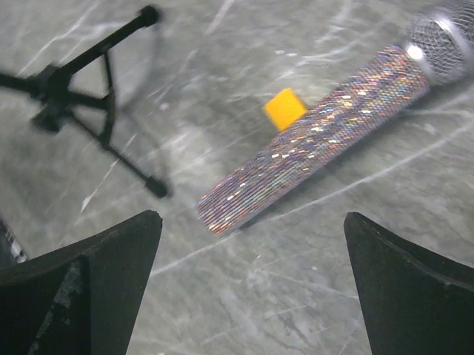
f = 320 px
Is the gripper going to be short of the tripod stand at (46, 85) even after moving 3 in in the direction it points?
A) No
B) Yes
B
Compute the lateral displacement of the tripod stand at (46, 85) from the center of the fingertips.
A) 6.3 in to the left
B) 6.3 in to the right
A
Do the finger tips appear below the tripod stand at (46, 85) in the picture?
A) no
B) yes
B
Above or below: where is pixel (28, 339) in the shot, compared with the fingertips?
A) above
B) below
B
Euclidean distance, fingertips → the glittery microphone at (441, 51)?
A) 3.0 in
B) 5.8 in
B
